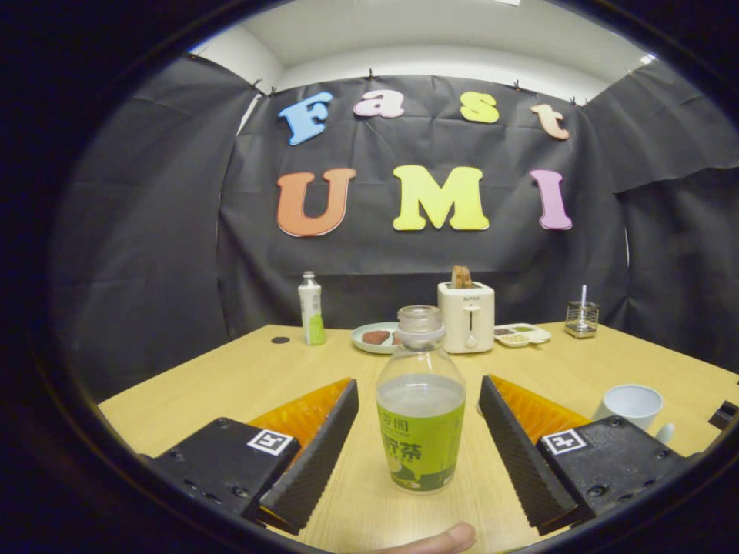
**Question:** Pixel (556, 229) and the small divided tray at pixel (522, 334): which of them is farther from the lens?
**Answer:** Pixel (556, 229).

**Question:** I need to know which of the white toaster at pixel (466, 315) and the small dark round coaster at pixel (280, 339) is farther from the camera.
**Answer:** The small dark round coaster.

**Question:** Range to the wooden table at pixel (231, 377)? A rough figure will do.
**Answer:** 15 in.

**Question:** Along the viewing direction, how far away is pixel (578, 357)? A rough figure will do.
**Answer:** 15 in.

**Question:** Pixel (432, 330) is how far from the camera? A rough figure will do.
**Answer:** 5 in.

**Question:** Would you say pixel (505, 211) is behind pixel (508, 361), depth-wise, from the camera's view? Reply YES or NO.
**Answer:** YES.

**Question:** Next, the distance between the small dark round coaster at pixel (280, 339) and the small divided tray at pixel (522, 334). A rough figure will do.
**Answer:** 26 in.

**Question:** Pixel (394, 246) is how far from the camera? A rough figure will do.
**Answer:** 33 in.

